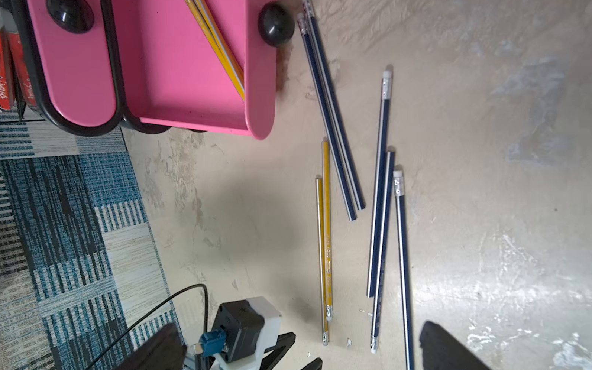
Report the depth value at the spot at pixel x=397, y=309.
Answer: 22.9 centimeters
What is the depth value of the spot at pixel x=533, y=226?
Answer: 15.5 centimeters
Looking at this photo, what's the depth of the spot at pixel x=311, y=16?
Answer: 23.8 centimeters
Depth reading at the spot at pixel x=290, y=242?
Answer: 31.7 centimeters
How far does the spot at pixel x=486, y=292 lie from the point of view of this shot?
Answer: 17.8 centimeters
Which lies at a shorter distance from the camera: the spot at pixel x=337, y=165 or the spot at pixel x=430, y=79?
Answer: The spot at pixel x=430, y=79
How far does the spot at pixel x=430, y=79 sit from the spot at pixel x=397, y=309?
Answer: 18.6 centimeters
